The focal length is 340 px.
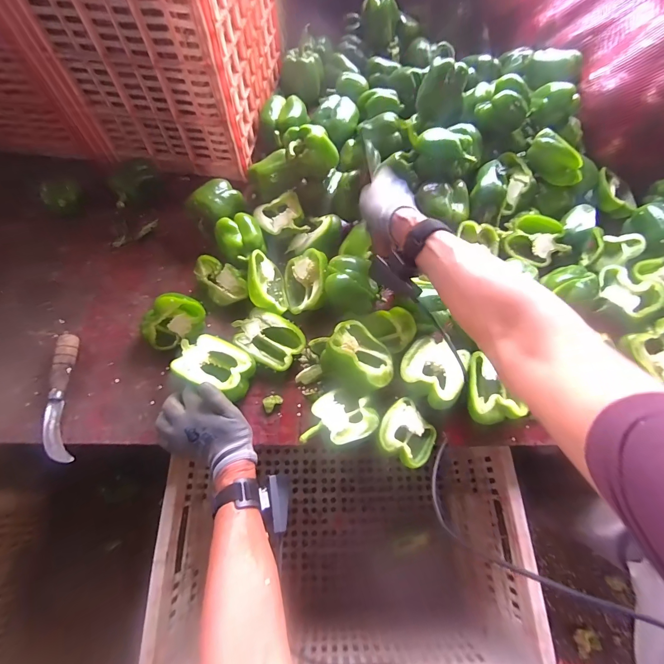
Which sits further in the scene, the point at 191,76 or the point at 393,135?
the point at 393,135

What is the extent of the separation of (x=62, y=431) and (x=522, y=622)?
0.736m

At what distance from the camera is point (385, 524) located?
0.800 metres

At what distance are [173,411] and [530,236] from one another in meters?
0.643

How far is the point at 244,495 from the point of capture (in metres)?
0.412

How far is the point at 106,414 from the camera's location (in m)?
0.521

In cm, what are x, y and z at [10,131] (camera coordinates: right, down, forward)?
(-68.4, -42.6, 73.2)

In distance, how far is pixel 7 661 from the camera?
800mm

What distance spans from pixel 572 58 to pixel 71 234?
1064mm

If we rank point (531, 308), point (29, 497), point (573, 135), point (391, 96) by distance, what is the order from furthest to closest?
point (29, 497) > point (391, 96) > point (573, 135) > point (531, 308)

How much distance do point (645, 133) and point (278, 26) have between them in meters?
0.804

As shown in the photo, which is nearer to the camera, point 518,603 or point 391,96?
point 518,603

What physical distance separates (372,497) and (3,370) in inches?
30.19

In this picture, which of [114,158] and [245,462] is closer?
[245,462]

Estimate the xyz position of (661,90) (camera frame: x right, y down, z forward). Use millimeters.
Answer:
(607, -445, 633)

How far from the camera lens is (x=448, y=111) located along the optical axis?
705 millimetres

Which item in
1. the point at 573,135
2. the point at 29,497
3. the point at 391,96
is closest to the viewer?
the point at 573,135

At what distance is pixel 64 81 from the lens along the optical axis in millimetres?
581

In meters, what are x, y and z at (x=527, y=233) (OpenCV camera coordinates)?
(0.346, -0.174, 0.609)

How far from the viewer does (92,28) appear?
1.646 feet

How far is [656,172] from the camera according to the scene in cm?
70.3

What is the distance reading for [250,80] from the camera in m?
0.664

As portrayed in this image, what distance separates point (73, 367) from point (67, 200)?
13.64 inches
